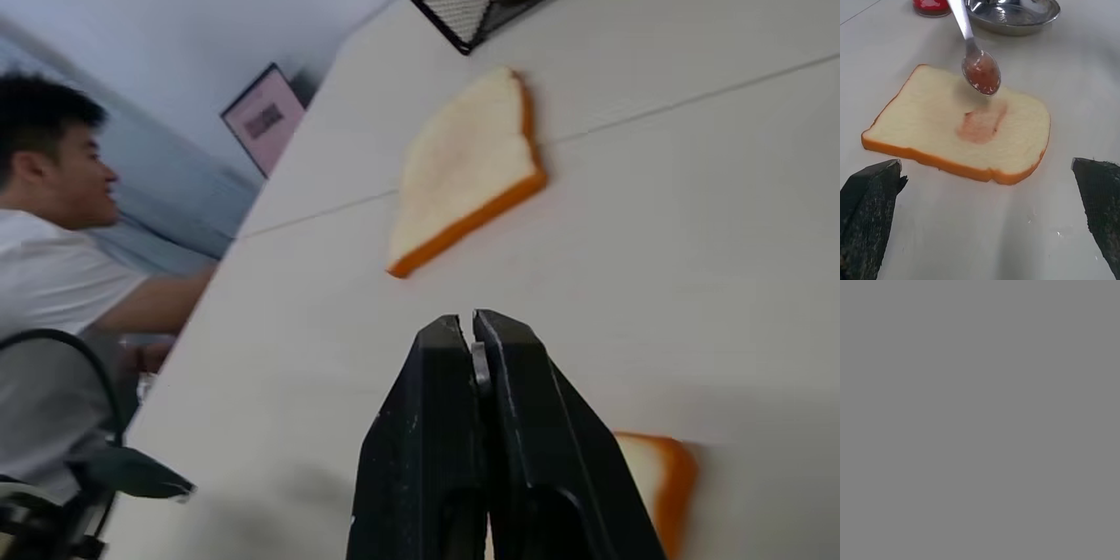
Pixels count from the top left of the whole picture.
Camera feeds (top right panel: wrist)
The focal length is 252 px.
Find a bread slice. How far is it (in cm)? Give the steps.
Location: (953, 133)
Edge pixels: (888, 104), (1045, 149)
Span in the image = √((1045 - 888)² + (149 - 104)²) = 163 px
Actual span ≈ 13.9 cm
Depth = focal length · actual span / span in the image = 252 · 13.9 / 163 = 21.5 cm
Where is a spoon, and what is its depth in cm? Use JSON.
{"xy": [979, 67], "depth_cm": 20.5}
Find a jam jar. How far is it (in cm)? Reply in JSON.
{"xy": [931, 1], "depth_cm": 33.7}
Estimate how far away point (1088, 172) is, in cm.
9.1
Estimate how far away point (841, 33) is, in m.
0.314
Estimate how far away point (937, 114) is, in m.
0.216
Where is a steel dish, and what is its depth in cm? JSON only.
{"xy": [1013, 11], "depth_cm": 37.6}
